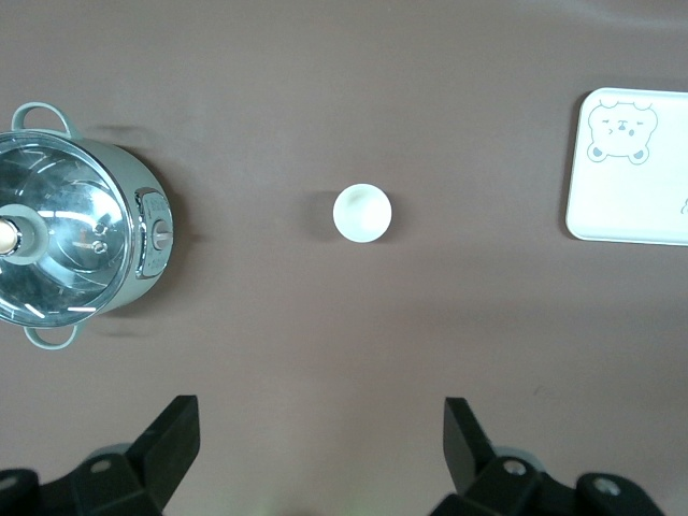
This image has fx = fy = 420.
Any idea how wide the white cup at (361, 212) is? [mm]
80 mm
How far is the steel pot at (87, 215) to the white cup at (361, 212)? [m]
0.381 m
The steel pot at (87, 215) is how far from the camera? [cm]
57.2 cm
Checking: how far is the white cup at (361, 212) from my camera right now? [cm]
59.8 cm
